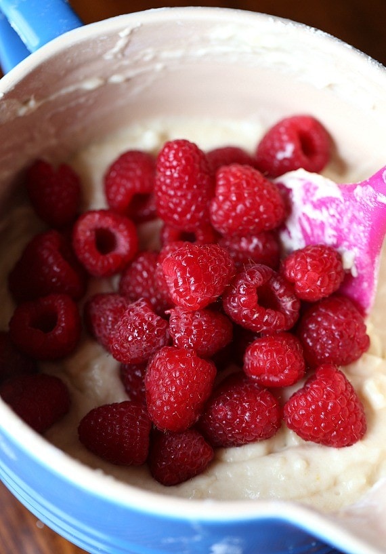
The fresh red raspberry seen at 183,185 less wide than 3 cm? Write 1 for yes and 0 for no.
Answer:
1
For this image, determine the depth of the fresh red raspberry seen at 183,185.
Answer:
Approx. 0.246 m.
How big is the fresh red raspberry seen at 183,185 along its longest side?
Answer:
Approx. 0.024 m.
